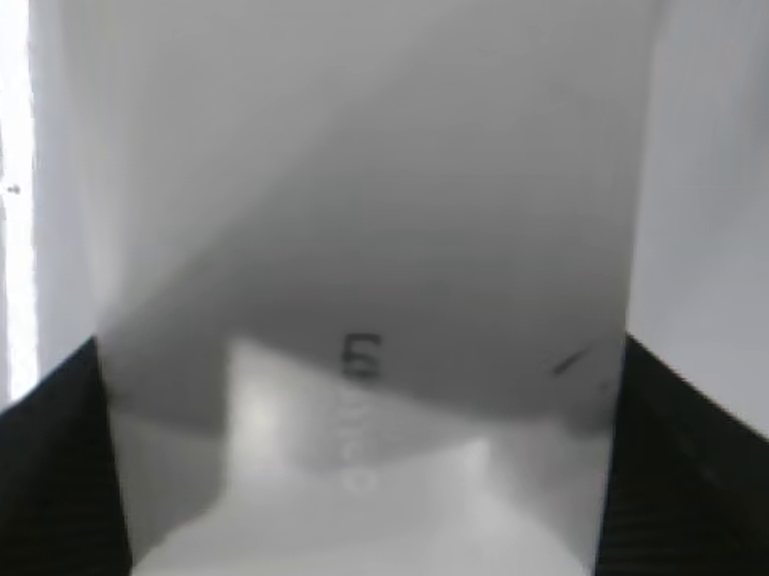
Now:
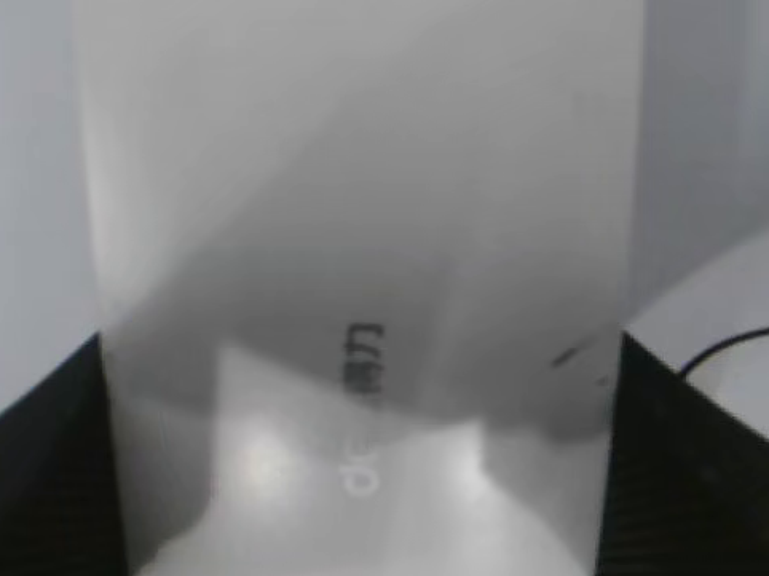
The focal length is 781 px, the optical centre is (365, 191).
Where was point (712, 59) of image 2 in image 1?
out of view
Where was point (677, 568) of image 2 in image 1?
on the gripper
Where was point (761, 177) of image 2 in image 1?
out of view
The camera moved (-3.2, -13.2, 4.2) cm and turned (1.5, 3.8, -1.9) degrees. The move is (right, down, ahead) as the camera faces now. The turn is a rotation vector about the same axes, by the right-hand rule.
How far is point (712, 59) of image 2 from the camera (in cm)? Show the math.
In image 1: out of view, so can't triangulate
Depth by eye ≈ 11.4 cm
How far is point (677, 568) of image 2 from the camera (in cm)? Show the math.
In image 1: it moves with the camera, so can't triangulate
Depth by eye ≈ 7.9 cm
